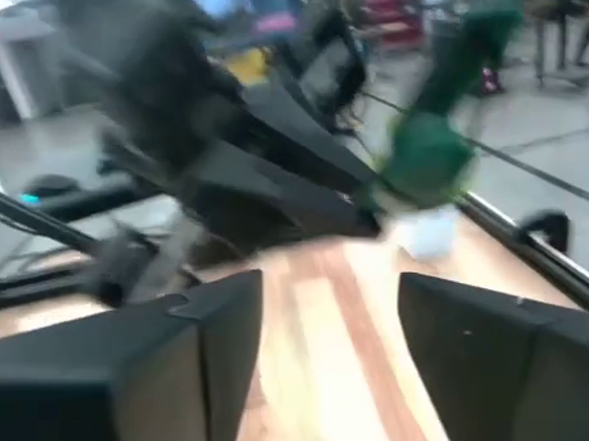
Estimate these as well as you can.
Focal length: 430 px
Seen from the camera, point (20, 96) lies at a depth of one hundred sixty-seven inches.
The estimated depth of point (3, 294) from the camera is twenty-five inches.
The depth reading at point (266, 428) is fourteen inches.
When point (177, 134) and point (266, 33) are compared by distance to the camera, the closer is point (177, 134).
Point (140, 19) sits seven inches from the camera.
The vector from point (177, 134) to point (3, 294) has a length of twenty-four inches.
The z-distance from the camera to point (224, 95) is eight inches.
